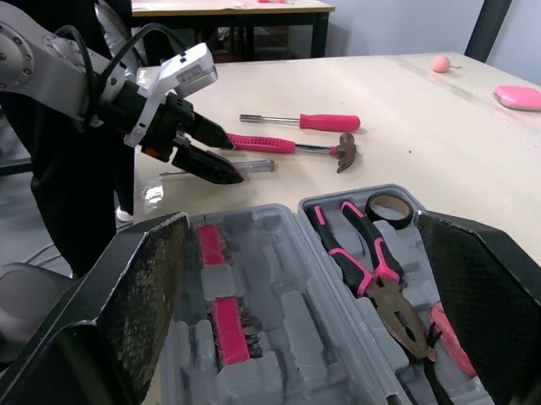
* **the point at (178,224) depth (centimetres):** 9.3
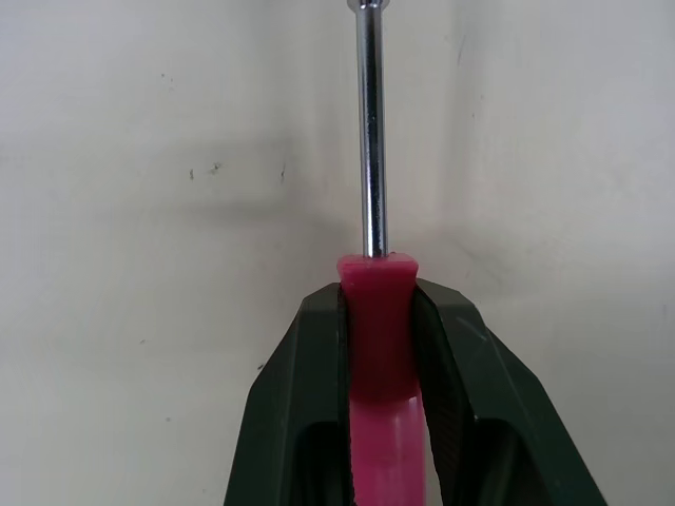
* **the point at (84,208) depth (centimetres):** 10.9
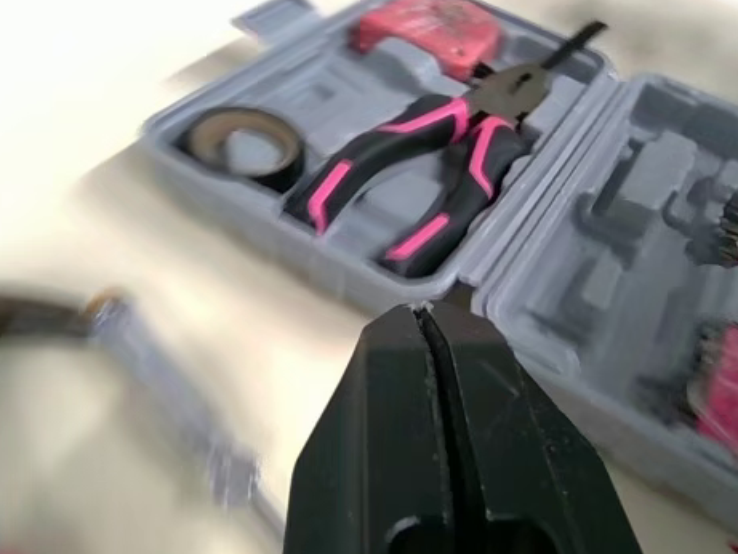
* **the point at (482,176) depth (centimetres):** 22.5
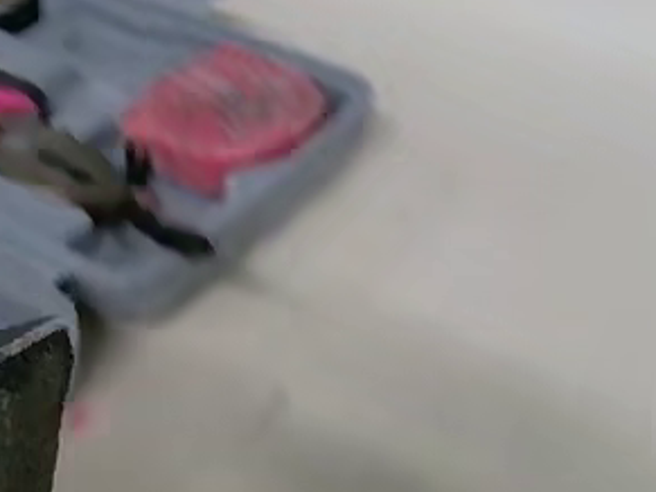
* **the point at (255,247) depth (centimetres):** 25.0
